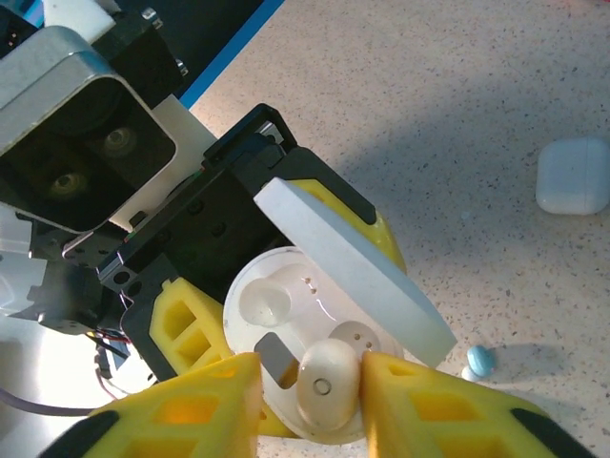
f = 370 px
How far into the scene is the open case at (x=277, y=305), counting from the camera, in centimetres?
It's roughly 11.1cm from the lens.
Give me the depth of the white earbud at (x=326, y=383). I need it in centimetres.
It's 8.6cm away.
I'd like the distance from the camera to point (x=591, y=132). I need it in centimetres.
I'd estimate 28.8cm.
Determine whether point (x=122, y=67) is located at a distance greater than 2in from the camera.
Yep
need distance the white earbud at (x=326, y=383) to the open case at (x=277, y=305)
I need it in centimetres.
I'd say 3.1cm.
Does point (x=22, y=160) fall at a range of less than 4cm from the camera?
Nope
